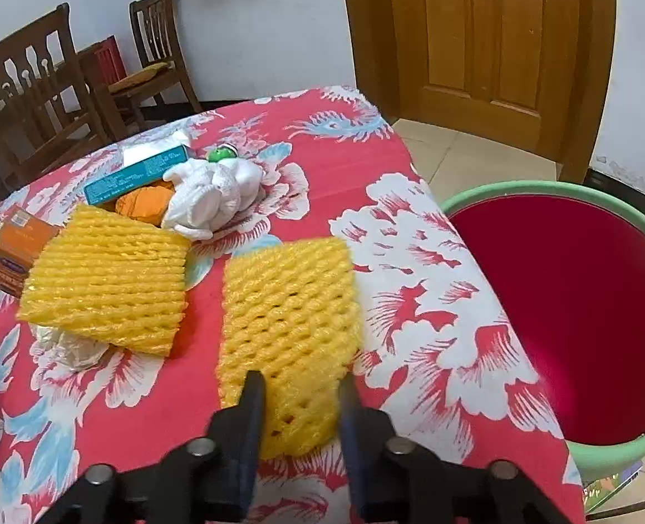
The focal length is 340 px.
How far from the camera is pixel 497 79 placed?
3.797ft

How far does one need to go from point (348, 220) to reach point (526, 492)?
0.173 m

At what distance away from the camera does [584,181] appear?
1.017 metres

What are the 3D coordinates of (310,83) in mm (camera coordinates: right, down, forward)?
(-42, -838, 1451)

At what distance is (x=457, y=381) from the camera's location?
12.8 cm

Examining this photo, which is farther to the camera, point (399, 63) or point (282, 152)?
point (399, 63)

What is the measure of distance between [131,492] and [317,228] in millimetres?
168

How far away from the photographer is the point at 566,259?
283mm

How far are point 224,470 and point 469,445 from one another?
0.093m

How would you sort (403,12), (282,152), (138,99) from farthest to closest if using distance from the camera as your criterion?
(138,99) > (403,12) > (282,152)

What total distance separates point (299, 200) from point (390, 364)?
128 millimetres

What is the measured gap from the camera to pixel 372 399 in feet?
0.420

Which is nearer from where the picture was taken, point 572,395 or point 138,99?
point 572,395

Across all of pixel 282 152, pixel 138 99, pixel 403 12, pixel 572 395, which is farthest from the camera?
pixel 138 99

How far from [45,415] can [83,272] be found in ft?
0.298

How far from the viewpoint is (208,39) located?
4.846ft

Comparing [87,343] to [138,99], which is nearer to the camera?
[87,343]

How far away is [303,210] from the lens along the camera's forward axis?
216 millimetres

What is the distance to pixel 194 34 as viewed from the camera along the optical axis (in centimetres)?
147.5

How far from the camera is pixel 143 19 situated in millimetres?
1403

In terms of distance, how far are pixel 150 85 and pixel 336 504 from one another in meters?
1.827

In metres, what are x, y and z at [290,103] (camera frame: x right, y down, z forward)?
(-0.035, -0.186, 0.371)

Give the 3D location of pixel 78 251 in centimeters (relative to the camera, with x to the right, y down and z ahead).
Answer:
(-12.0, -0.8, 13.9)
